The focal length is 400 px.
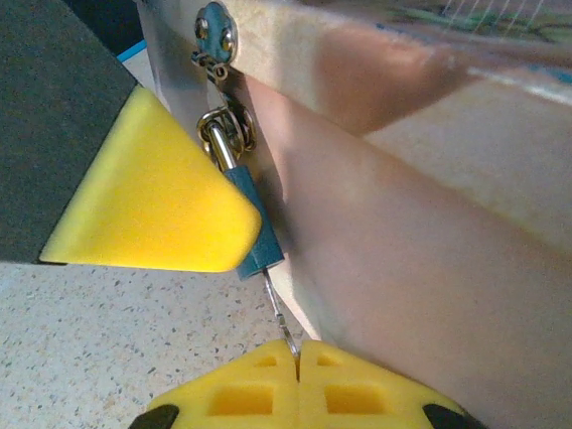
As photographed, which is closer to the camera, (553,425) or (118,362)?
(553,425)

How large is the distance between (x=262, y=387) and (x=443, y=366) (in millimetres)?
33

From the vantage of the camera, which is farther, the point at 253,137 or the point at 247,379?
the point at 253,137

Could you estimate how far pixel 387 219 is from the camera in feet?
0.228

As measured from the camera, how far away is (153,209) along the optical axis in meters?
0.078

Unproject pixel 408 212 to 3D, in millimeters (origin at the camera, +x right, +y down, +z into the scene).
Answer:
(20, 0, 64)

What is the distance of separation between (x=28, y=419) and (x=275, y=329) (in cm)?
13.7

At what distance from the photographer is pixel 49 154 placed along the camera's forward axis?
0.216 feet

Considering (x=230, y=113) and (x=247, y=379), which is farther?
(x=230, y=113)

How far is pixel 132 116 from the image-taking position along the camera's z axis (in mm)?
73

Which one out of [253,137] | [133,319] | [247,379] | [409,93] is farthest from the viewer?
[133,319]

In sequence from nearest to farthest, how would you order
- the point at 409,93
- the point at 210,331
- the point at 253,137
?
the point at 409,93 → the point at 253,137 → the point at 210,331

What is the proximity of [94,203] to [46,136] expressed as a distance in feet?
0.045

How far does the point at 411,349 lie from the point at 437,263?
0.023 metres

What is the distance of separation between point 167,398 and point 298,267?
0.167 ft

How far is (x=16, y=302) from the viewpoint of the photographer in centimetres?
27.0

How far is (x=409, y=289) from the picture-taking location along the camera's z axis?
71mm

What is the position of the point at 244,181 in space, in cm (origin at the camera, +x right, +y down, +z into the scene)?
(-1.1, -0.8, 10.3)

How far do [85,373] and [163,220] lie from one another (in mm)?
176

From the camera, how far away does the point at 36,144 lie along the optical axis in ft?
0.210

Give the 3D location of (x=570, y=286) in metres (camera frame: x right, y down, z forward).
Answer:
(0.034, 0.009, 0.046)

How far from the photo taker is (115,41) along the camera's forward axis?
60.0 centimetres

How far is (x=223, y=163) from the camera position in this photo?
0.104 meters
